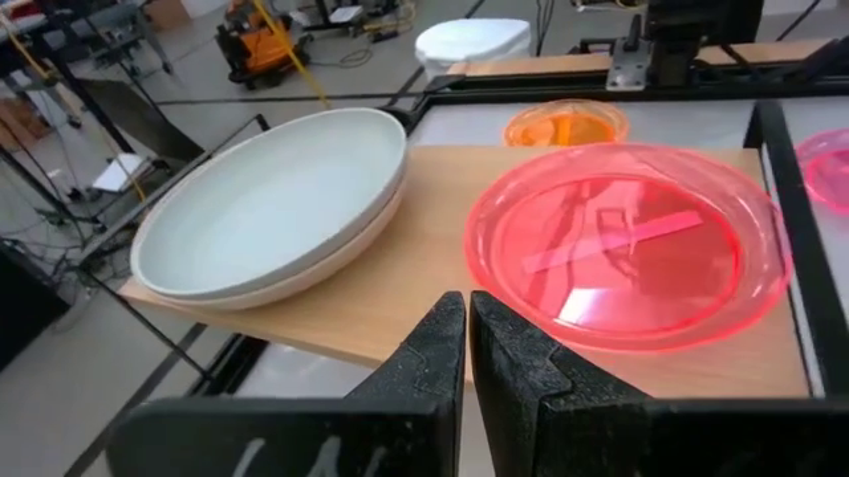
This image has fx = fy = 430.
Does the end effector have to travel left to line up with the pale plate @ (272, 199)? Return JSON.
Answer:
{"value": true}
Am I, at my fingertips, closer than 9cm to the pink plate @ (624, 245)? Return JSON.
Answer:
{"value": false}
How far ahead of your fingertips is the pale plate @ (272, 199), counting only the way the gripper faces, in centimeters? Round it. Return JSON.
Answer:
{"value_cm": 25}
